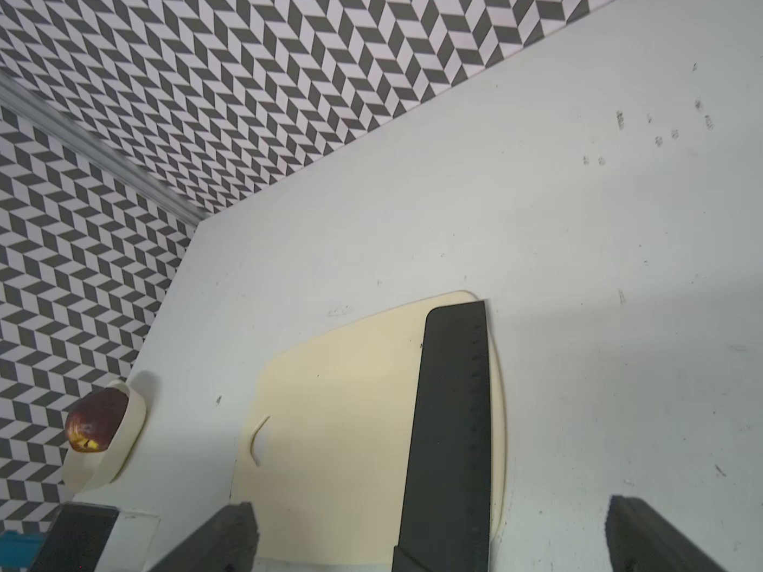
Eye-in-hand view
in this photo, which way does the red apple at (93, 419) have to slide to end up at the pale cream board at (335, 399): right or left? right
Relative to the pale cream board at (335, 399), is the red apple at (93, 419) closer to or farther from the camera? farther
Is the red apple at (93, 419) less wide than 4 cm? nope
